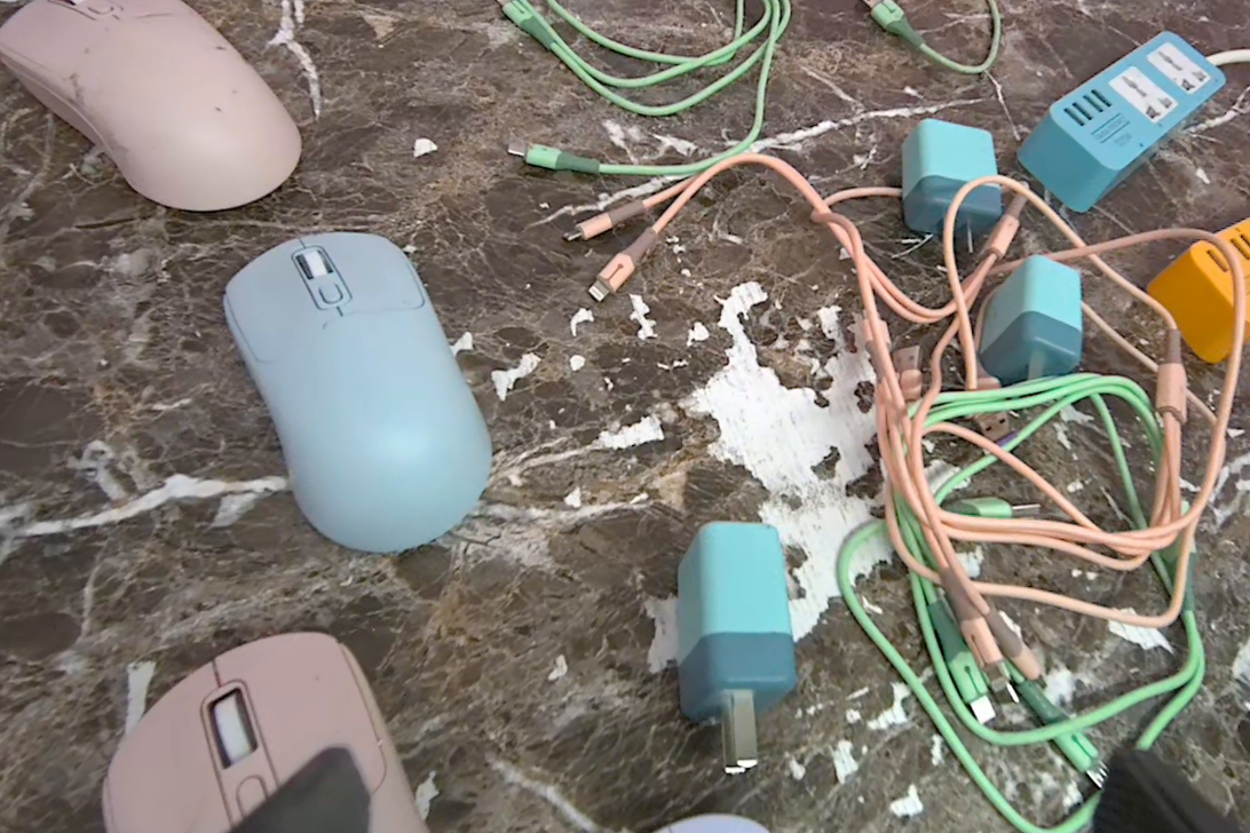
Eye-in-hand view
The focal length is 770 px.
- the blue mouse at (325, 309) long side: 10.6 cm
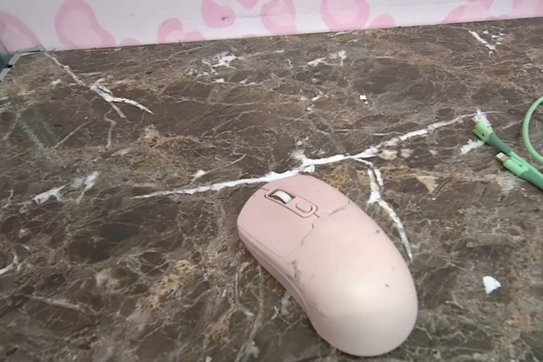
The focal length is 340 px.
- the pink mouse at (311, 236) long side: 10.8 cm
